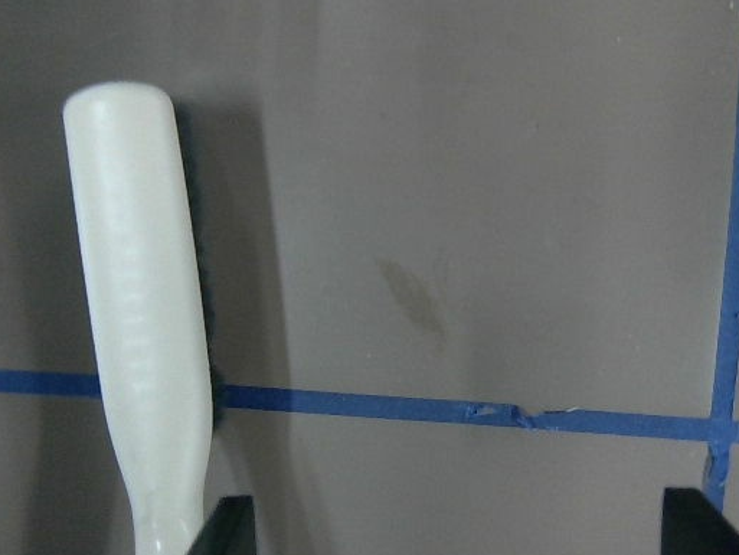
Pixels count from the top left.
[request] Please determine how far apart the spot at [182, 278] and the spot at [310, 482] are. Measure in inches. A rough figure will do. Digits only.
[reply] 4
[request] Estimate the true distance between the spot at [369, 544] and the spot at [48, 152]. Measure in inches. A rough figure will do. Digits only.
[reply] 8
[request] What's the camera's distance to the spot at [48, 152]? Measure in inches. A rough figure will do. Digits only.
[reply] 11
[request] nearer the camera? the spot at [13, 221] or the spot at [182, 278]
[reply] spot at [182, 278]
[request] Please verify whether the lens is less than 6 inches from the spot at [310, 482]. (yes/no)
[reply] No
